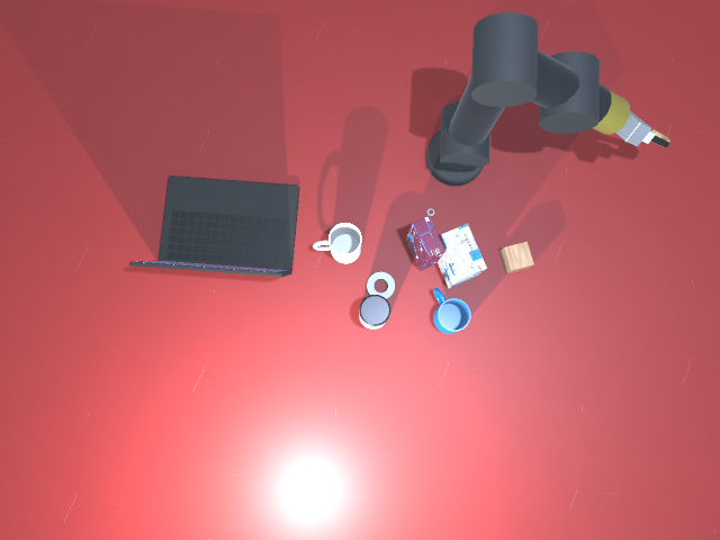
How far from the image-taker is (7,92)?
1593mm

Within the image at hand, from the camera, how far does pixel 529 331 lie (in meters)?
1.520

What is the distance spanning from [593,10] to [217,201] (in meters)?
1.011

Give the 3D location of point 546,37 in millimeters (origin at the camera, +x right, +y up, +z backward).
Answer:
(447, 558, -1625)

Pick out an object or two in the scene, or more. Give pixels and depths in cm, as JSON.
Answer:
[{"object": "mug", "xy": [342, 243], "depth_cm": 154.2}, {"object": "laptop", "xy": [227, 226], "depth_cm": 153.7}, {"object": "box", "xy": [424, 243], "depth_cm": 137.1}]

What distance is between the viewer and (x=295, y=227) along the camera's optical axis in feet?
5.051

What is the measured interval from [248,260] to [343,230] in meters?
0.228

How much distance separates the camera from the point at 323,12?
5.347 ft

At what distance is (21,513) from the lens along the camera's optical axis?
1.453 metres

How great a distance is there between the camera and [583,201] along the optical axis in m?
1.566

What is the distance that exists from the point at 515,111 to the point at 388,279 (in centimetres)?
50.4

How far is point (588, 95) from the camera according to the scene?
1.167 metres

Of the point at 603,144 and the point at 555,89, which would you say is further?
the point at 603,144

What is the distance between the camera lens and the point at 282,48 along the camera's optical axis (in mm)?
1615

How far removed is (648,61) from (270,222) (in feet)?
3.208

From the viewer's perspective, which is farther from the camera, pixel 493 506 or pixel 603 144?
pixel 603 144

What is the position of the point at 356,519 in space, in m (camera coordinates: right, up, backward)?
(-0.008, -0.536, -1.457)

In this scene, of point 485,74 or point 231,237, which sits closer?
point 485,74
